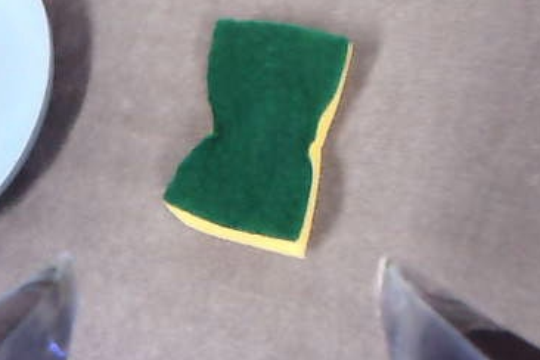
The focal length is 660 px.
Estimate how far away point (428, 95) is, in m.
0.317
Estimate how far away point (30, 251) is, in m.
0.354
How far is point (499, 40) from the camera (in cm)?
31.5
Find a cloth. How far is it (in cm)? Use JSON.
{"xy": [264, 135], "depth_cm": 29.9}
